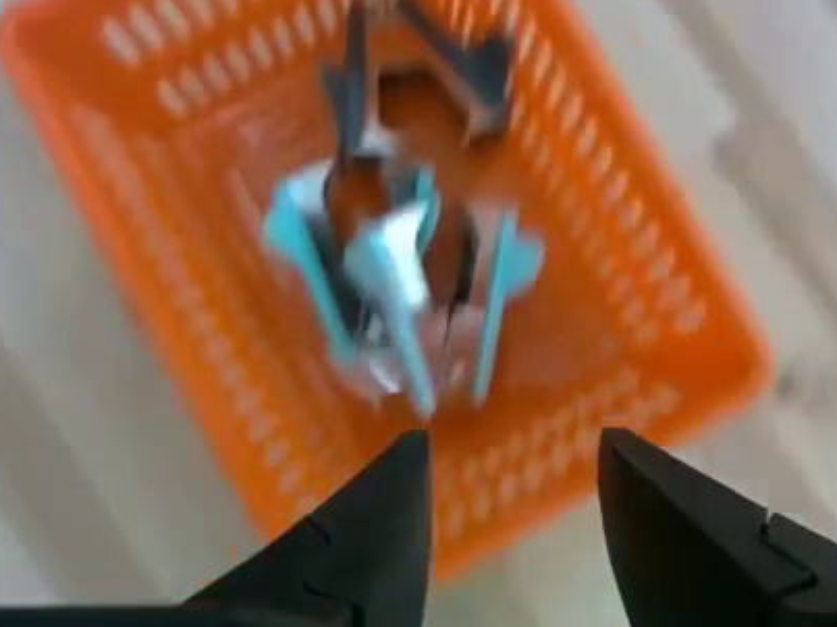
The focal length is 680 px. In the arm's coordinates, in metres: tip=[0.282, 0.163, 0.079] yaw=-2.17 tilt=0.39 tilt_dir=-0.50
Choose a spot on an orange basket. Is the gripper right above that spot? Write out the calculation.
Orange basket: pixel (163, 67)
Where the gripper would land: (519, 431)
Error right in the image: about -0.095 m
Error up in the image: about 0.097 m
Image right, in the arm's axes = (cos(yaw), sin(yaw)) = (cos(-2.17), sin(-2.17)) = (-0.564, -0.826)
Image up, in the arm's axes = (-sin(yaw), cos(yaw)) = (0.826, -0.564)
Move = error right * image right + error up * image up = -0.095 * (-0.564, -0.826) + 0.097 * (0.826, -0.564) = (0.134, 0.024) m
Target = tip + move = (0.282, 0.163) + (0.134, 0.024) = (0.416, 0.187) m
Length of the move = sqrt(0.134^2 + 0.024^2) = 0.136 m
Lined up (within 0.02 m)? 0.136 >= 0.02, so no
